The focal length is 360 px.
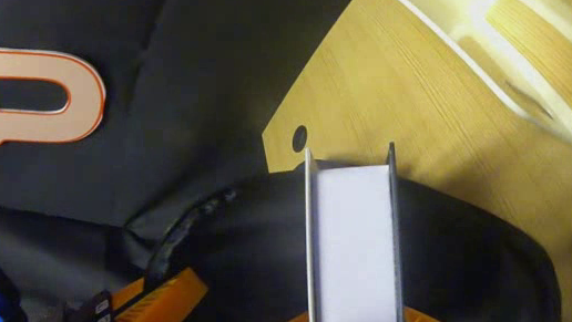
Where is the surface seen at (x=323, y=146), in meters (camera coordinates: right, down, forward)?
(0.065, -0.029, 0.622)

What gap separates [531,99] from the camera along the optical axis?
10.02 inches

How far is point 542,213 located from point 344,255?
0.822 feet

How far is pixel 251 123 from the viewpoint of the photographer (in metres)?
0.816

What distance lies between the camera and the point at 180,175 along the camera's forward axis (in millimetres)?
911

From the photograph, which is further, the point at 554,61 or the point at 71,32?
the point at 71,32

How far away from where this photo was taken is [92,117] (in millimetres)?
637

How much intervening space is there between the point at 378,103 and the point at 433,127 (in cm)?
11.8

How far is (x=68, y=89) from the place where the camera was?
55.4 centimetres

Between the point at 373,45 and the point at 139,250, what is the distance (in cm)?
85.5

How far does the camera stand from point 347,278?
12.6 centimetres

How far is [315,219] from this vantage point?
13.8 centimetres

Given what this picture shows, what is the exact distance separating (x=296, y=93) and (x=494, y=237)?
1.831 feet

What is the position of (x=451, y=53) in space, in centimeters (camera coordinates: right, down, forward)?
(19.7, -15.1, 38.0)

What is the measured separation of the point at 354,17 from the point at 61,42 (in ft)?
1.671

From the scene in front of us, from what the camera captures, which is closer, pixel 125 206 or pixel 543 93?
pixel 543 93

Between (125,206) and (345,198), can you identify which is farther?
(125,206)

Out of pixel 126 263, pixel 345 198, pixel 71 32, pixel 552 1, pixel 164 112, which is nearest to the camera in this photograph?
pixel 345 198

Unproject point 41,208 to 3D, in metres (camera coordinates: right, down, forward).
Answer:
(-0.701, 0.145, 0.819)

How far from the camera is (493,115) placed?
323mm

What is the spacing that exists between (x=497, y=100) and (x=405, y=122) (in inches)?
5.54

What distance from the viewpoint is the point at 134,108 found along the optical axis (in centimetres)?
66.2

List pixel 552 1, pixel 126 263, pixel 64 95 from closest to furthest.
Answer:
pixel 552 1, pixel 64 95, pixel 126 263
